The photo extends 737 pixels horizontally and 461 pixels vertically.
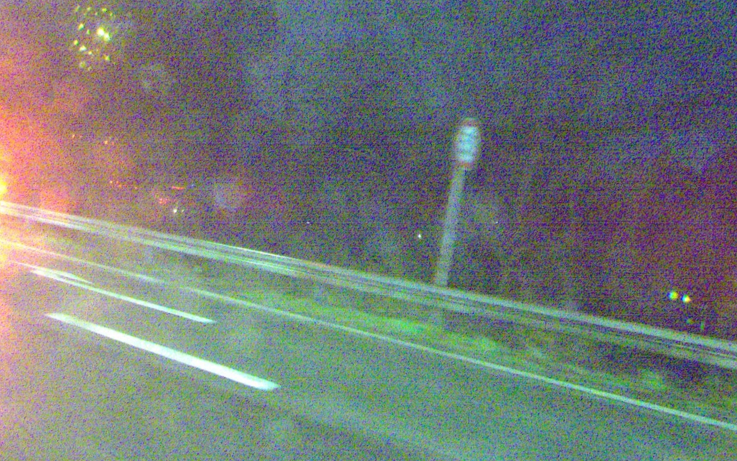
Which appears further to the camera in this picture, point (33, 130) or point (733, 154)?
point (33, 130)

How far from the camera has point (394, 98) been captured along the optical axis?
14.2 meters

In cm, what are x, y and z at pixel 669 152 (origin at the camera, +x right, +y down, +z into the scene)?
(582, -147, 1184)

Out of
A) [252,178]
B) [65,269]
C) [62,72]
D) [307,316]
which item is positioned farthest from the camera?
[252,178]

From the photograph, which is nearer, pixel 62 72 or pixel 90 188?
pixel 90 188

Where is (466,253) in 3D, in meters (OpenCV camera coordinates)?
(2.65, 0.61, 16.21)

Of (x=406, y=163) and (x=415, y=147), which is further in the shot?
(x=415, y=147)

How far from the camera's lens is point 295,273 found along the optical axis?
9680mm

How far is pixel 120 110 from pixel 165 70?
2384 mm

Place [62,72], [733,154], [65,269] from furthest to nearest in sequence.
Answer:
[62,72] → [733,154] → [65,269]

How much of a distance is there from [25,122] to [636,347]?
20.5 meters

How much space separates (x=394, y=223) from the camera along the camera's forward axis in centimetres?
1481

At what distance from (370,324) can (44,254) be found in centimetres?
755

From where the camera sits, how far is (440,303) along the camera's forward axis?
852cm

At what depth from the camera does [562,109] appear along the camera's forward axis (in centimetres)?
1228

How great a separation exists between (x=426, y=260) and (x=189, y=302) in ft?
23.9

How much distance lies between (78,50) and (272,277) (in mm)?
12032

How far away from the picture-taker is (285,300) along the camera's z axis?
9563 millimetres

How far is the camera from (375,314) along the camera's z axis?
10.4m

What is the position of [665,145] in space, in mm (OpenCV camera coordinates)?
(5722, -1588, 11777)

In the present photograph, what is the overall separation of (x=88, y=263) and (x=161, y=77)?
9419 mm

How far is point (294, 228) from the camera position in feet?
60.4

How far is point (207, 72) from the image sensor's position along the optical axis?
18.9 metres
